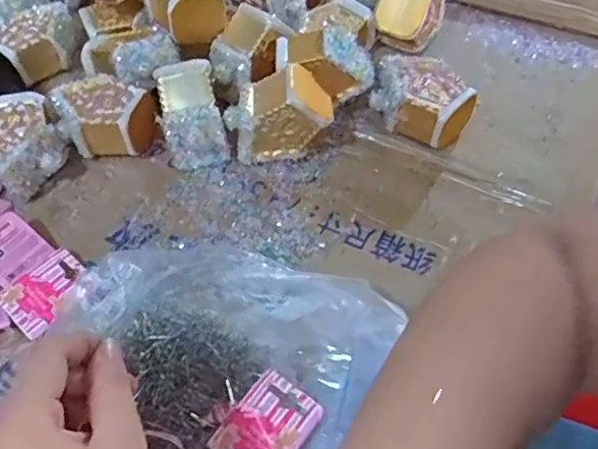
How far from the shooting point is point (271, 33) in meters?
0.511

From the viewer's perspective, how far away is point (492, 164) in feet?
1.641

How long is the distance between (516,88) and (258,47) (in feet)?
0.805

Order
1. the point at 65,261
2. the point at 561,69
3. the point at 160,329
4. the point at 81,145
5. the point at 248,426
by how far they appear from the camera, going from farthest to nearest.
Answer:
1. the point at 561,69
2. the point at 81,145
3. the point at 65,261
4. the point at 160,329
5. the point at 248,426

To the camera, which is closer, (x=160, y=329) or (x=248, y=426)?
(x=248, y=426)

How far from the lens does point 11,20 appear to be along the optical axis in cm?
56.6

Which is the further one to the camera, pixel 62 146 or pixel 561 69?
pixel 561 69

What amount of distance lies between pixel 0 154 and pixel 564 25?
536mm

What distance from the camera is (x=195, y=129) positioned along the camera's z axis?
1.544 ft

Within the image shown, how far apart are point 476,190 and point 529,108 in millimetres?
115

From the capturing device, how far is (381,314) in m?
0.387

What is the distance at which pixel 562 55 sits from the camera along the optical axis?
57.5cm

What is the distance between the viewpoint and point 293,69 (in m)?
0.461

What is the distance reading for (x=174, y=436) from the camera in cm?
36.3

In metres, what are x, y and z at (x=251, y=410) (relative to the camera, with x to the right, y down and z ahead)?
(-0.029, 0.114, 0.366)

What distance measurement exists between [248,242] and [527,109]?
284 mm

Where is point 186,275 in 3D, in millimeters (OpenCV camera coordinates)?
(-83, 38, 437)

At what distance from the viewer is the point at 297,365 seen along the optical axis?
0.388m

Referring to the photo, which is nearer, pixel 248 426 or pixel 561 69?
pixel 248 426

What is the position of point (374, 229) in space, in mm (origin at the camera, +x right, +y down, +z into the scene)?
(59, 4, 468)

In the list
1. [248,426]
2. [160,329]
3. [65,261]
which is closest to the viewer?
[248,426]

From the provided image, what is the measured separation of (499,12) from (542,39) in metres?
0.052

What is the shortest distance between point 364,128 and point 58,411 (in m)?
0.356
